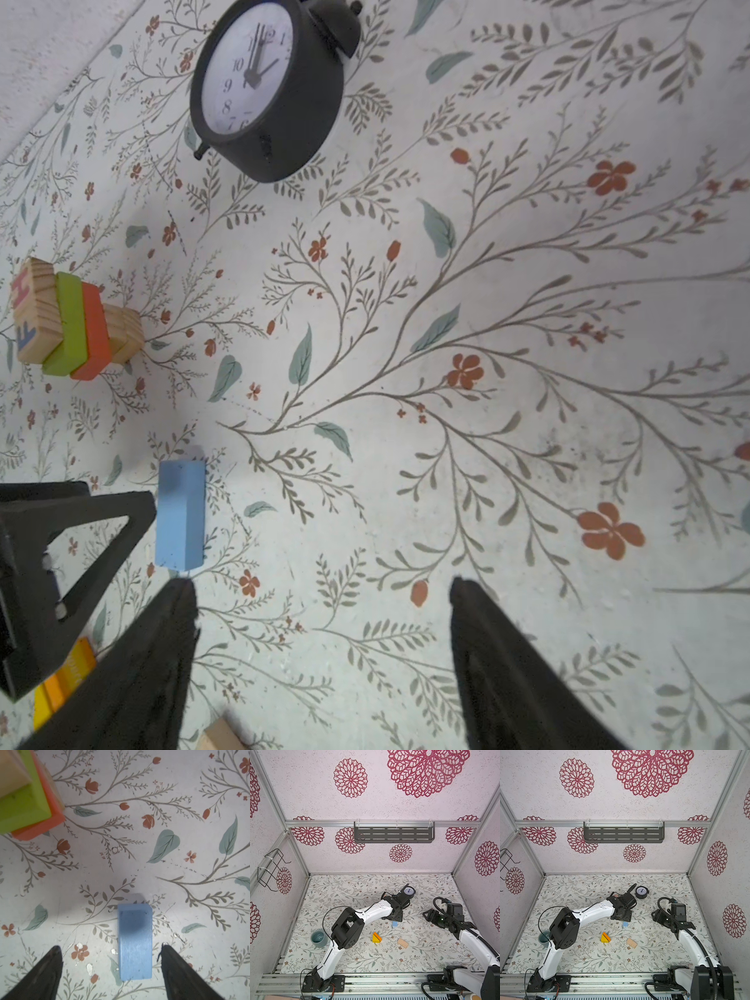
Question: How far should I advance the hand so its fingertips are level with the tower seen at (71, 326)?
Answer: In the gripper's forward direction, the gap from the tips to the tower seen at (71, 326) measures 199 mm.

Question: How far sideways must you move the gripper to be aligned with the tower seen at (71, 326)?
Answer: For the fingers to line up with the tower seen at (71, 326), the hand should shift 163 mm to the left.

